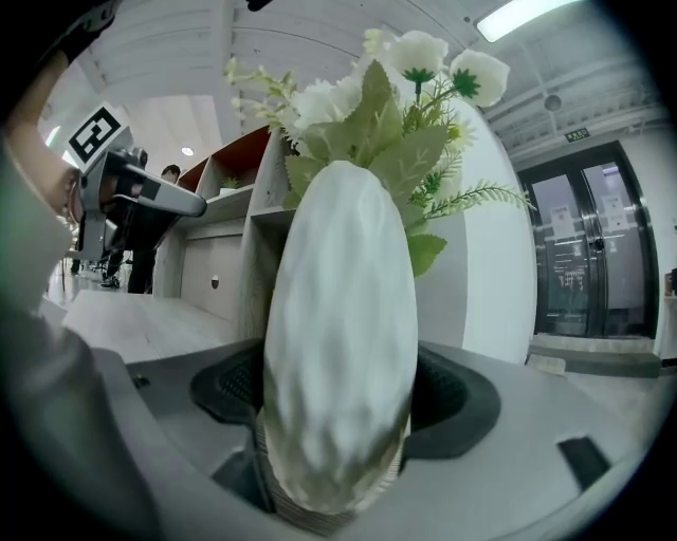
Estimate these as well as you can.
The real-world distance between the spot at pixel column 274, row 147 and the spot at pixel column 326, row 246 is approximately 392 mm.
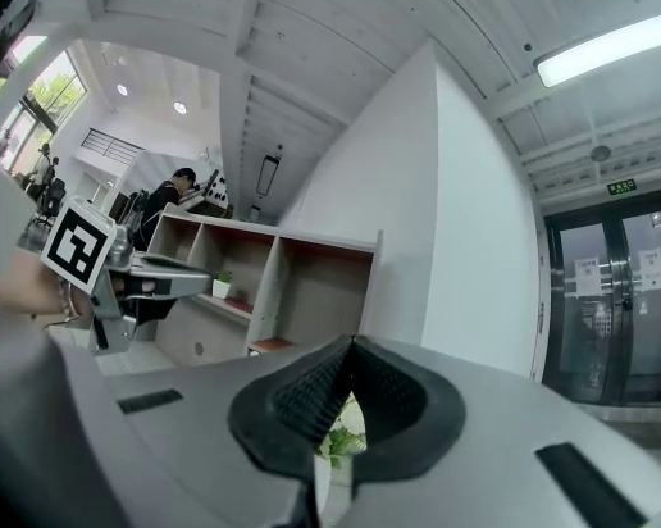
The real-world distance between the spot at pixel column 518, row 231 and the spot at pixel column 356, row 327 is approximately 1086 mm.
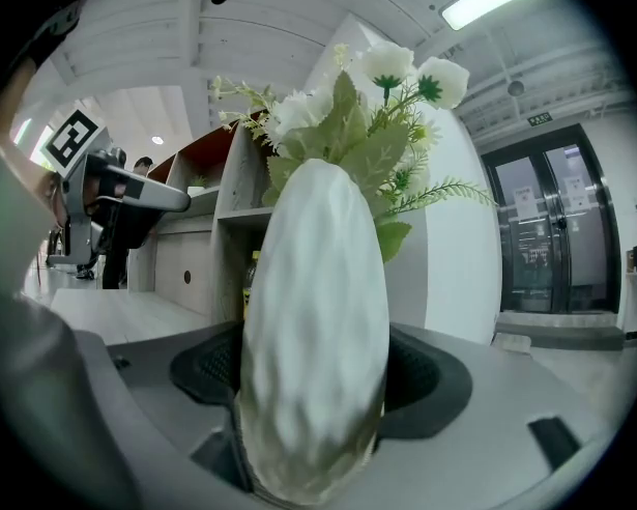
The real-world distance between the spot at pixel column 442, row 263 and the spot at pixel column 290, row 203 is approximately 399 mm.
